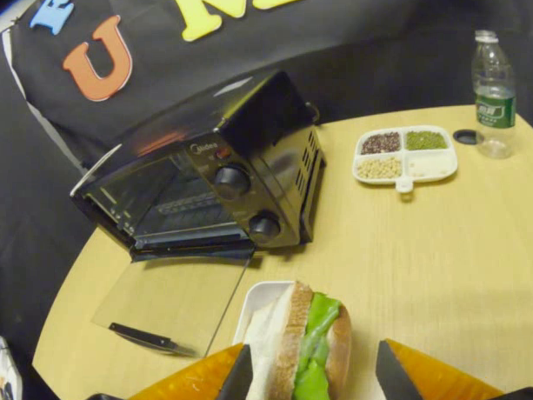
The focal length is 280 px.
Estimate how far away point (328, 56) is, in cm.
47.0
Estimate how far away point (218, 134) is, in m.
0.211
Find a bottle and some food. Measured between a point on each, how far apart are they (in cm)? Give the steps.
Bottle: pixel (491, 70), depth ≈ 22.1 cm
Food: pixel (376, 168), depth ≈ 37.9 cm
Difference across the image ≈ 18.0 cm
Depth difference = 37.9 - 22.1 = 15.8 cm
Total distance = sqrt(difference across the image^2 + depth difference^2) = sqrt(18.0^2 + 15.8^2) = 24.0 cm
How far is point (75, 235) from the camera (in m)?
0.700
